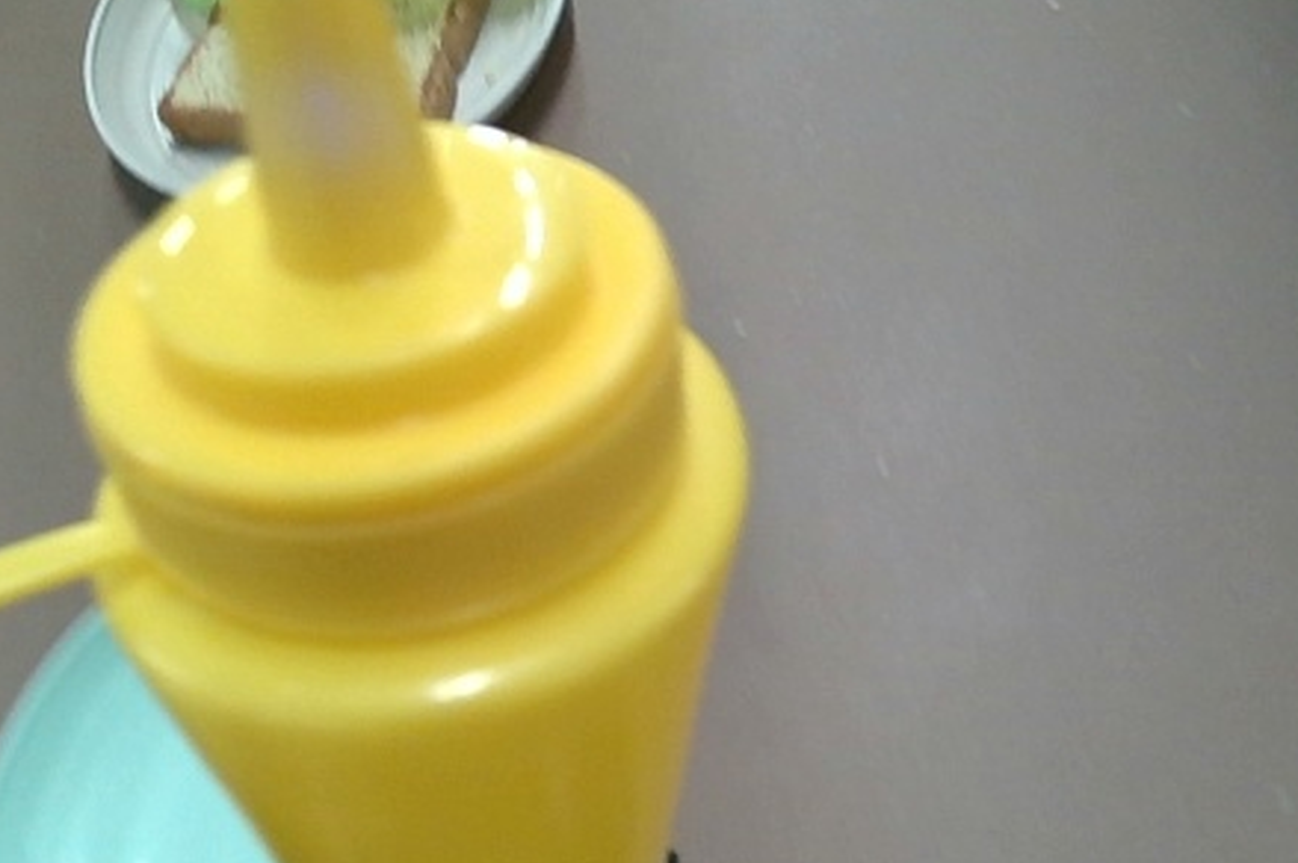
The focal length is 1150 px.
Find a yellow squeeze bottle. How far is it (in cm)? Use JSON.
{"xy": [412, 424], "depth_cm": 6.6}
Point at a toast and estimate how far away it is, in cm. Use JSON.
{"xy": [439, 10], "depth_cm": 42.7}
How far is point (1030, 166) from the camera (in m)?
0.381
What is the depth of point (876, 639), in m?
0.329
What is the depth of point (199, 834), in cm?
33.6
